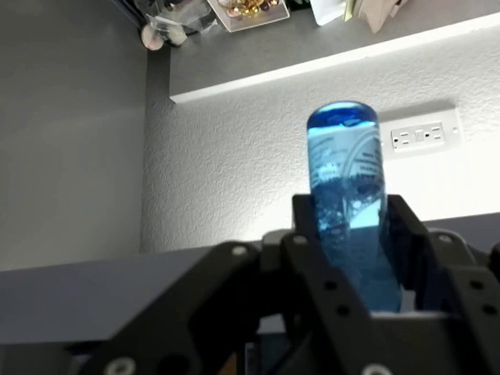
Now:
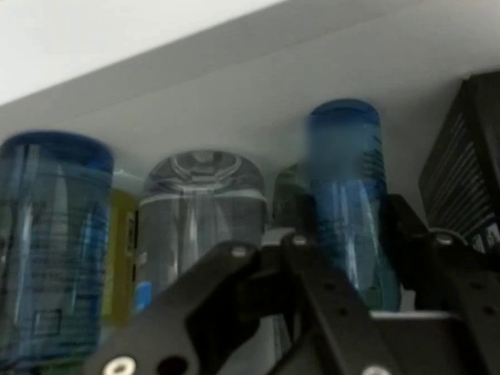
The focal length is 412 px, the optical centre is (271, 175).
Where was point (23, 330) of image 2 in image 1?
out of view
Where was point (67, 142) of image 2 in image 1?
hidden
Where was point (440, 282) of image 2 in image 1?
on the gripper
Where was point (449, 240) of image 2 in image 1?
on the gripper
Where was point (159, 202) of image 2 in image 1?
hidden
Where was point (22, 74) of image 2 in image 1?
hidden
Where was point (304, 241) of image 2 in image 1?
on the gripper
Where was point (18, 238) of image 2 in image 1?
out of view
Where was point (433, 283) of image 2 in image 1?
on the gripper
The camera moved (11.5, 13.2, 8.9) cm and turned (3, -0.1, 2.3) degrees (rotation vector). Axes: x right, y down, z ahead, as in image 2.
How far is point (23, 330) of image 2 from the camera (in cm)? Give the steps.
Match in image 1: out of view, so can't triangulate
Depth by eye ≈ 14.4 cm
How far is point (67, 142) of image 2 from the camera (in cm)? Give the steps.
Match in image 1: hidden, so can't triangulate
Depth by eye ≈ 17.1 cm
